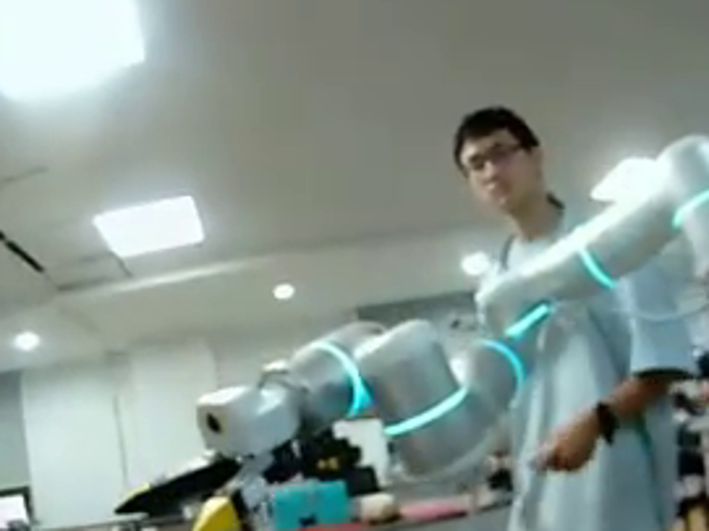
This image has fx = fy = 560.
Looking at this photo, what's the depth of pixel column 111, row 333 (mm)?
Pixel column 111, row 333 sits about 4532 mm away.
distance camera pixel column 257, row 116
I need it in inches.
102.2 in.
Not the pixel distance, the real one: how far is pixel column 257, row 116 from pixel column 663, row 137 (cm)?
Roughly 280.6 cm.
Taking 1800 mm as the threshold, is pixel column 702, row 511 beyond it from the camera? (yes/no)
yes
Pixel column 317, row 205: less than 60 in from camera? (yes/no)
no
